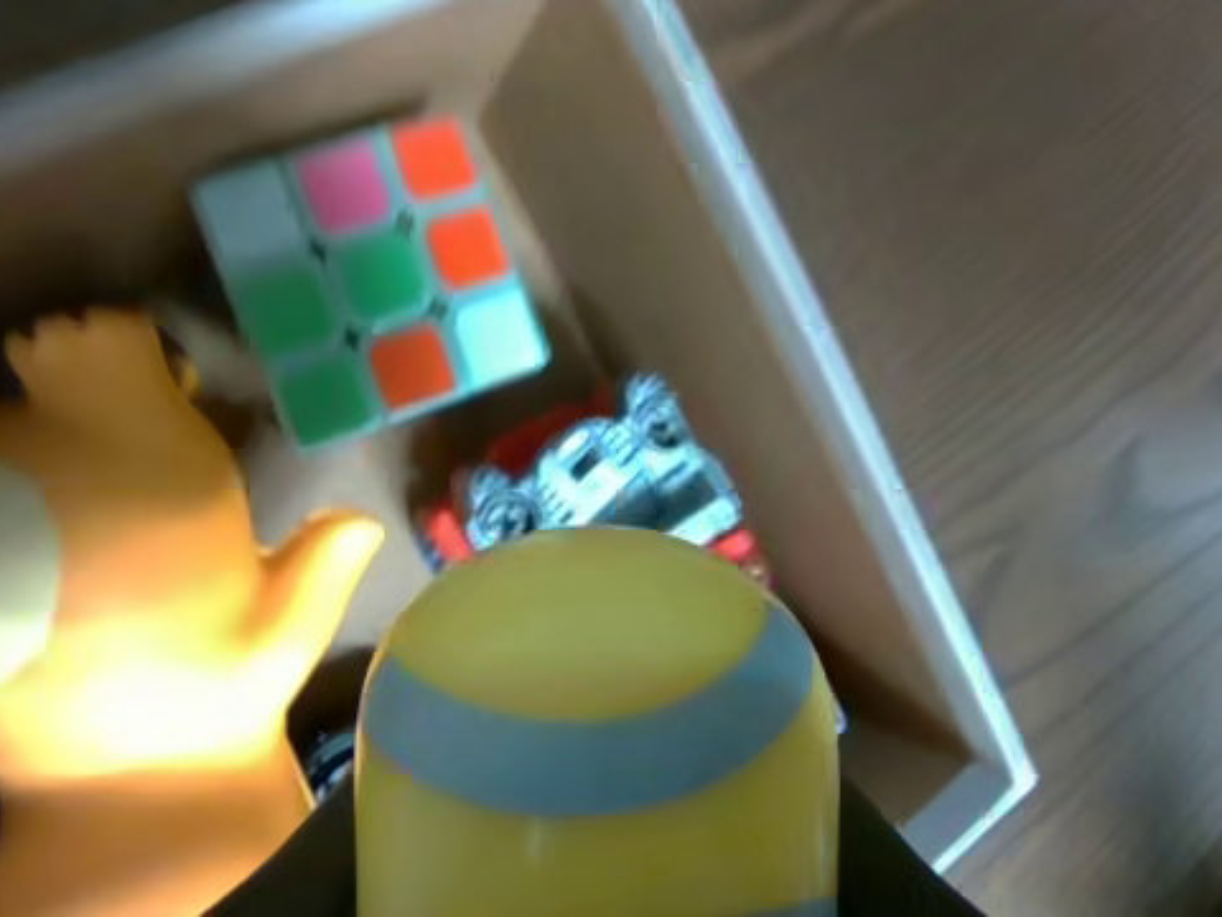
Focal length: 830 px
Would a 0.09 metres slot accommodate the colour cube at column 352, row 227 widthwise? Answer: yes
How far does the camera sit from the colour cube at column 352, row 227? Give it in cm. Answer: approx. 16.7 centimetres
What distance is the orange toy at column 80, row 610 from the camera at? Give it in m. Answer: approx. 0.136 metres
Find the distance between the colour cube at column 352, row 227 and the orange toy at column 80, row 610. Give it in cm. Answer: approx. 8.6 centimetres
